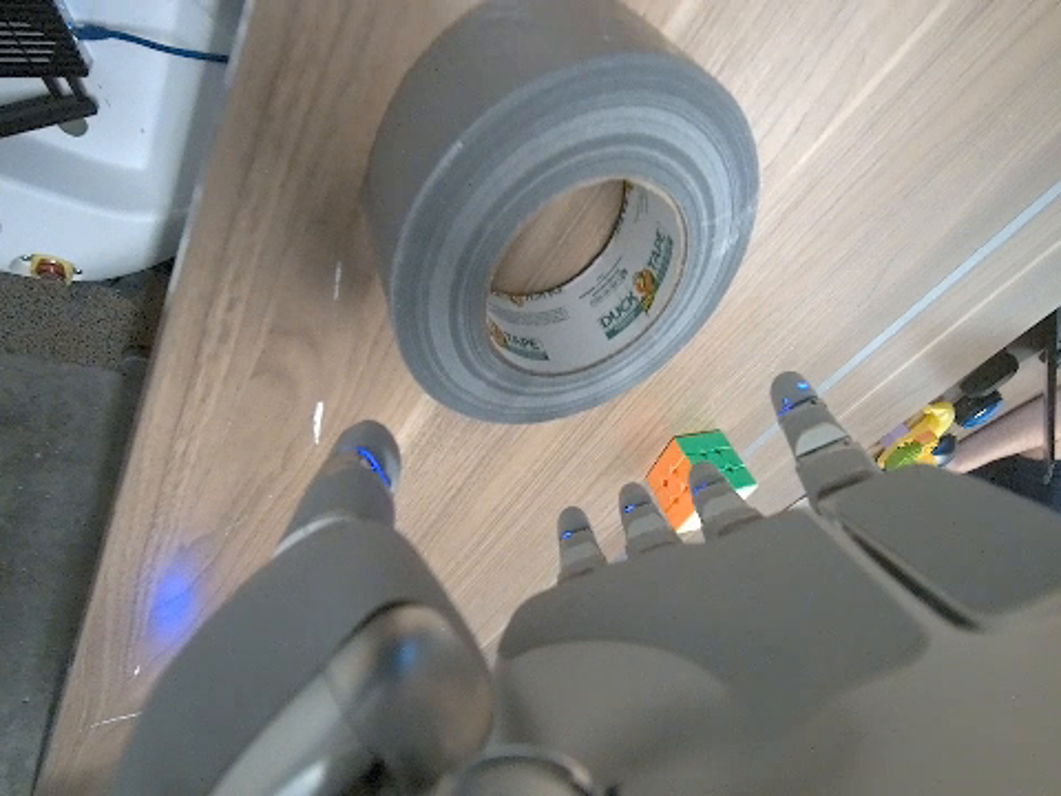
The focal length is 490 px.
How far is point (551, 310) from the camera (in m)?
0.230
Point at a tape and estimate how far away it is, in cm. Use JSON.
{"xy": [549, 102], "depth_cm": 12.6}
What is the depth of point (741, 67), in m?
0.195
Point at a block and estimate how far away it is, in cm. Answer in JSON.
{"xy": [701, 445], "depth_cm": 41.1}
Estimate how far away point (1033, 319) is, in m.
0.527
